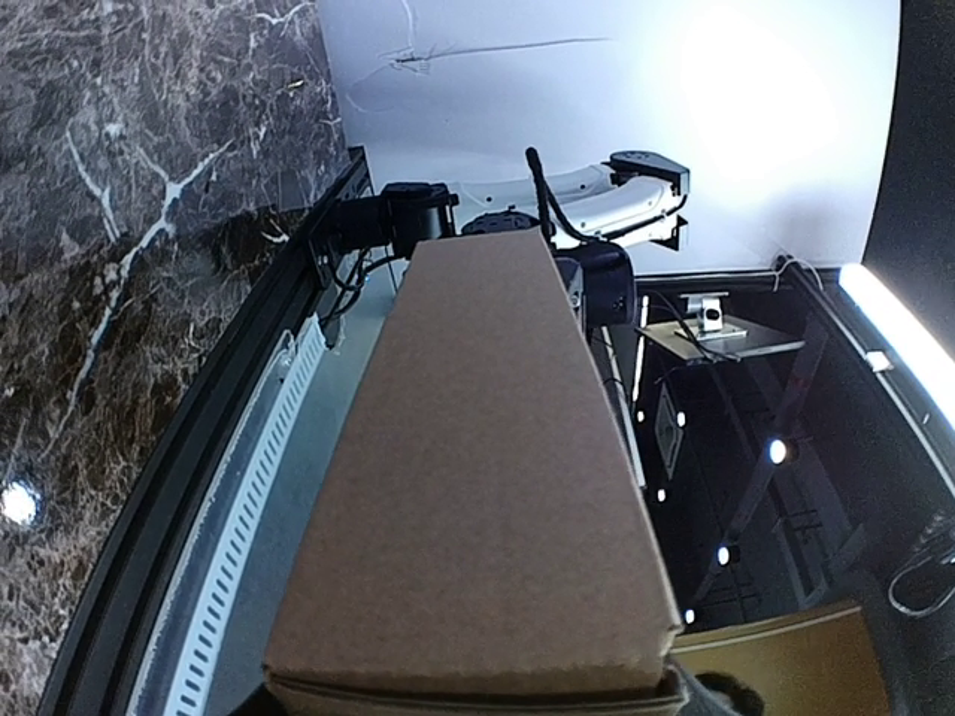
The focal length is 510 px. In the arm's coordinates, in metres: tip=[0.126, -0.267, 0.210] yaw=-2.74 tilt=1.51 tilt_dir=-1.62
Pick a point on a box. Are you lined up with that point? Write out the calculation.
Box: at (479, 573)
Spot straight below the gripper: left of the picture
Gap right in the picture ≈ -0.041 m (as if seen from straight overhead; perspective puts the point's pixel right of the landing spot)
Gap up in the picture ≈ 0.001 m
Picture right, in the arm's axes = (cos(yaw), sin(yaw)) = (cos(-2.74), sin(-2.74)) = (-0.920, -0.391)
Picture up, in the arm's axes = (-sin(yaw), cos(yaw)) = (0.391, -0.920)
Move = gap right · picture right + gap up · picture up = -0.041 · (-0.920, -0.391) + 0.001 · (0.391, -0.920) = (0.038, 0.015) m
Goal = tip + move = (0.126, -0.267) + (0.038, 0.015) = (0.164, -0.252) m
Length of the move = √(0.038² + 0.015²) = 0.041 m
Lined up (within 0.02 m)? 0.041 ≥ 0.02, so no
